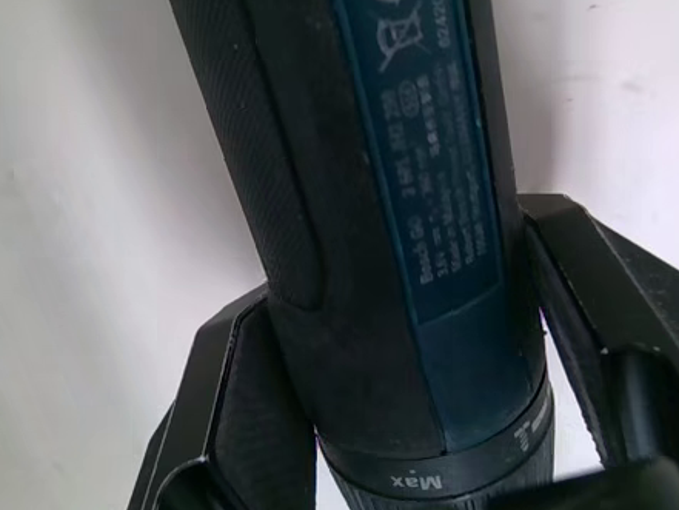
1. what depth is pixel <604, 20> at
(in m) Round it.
about 0.09 meters
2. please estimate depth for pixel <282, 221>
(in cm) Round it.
about 7 centimeters
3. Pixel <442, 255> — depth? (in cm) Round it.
about 7 centimeters
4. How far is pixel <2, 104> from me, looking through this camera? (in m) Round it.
about 0.09 meters
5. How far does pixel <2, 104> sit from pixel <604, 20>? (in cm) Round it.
about 9 centimeters
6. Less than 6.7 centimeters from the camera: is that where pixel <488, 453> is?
no
